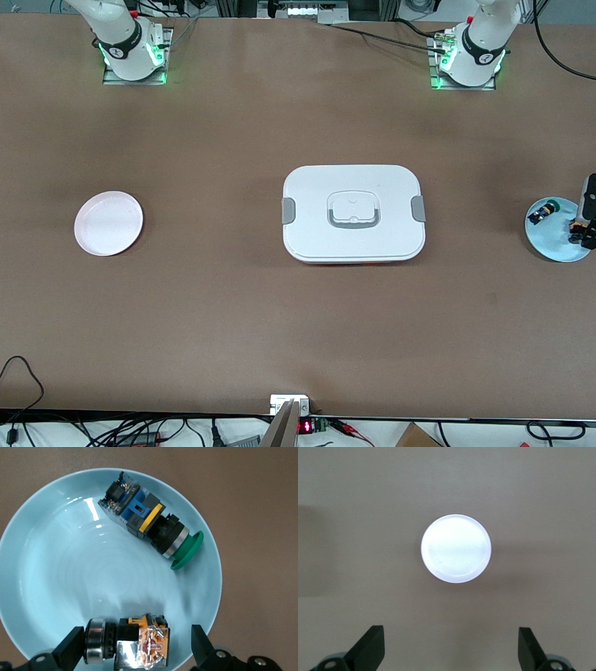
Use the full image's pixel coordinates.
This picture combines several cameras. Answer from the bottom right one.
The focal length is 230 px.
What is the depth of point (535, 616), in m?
0.659
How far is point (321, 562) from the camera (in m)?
0.639
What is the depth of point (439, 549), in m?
0.624
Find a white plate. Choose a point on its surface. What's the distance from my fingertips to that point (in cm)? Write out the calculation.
Where the fingertips would meet: at (452, 632), depth ≈ 16.4 cm
White plate: at (456, 548), depth ≈ 62.3 cm
Forward = object depth - fingertip depth = 62.3 - 16.4 = 45.9 cm
Right of the fingertips ≈ -2.1 cm
Down from the fingertips ≈ -6.0 cm
Distance = √(forward² + right² + down²) = √(45.9² + (-2.1)² + (-6.0)²) = 46.3 cm
